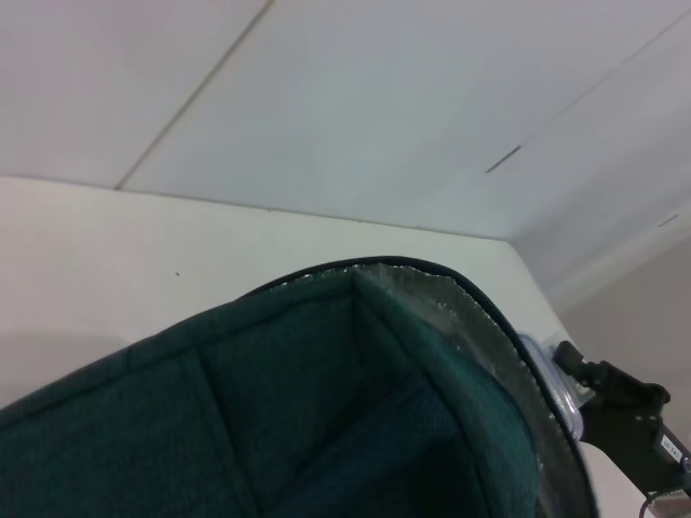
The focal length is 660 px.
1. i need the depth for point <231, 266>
19 in
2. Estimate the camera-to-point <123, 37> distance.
13 in
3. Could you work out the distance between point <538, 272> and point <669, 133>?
16 in
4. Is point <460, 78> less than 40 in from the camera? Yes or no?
yes
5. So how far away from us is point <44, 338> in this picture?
13 in
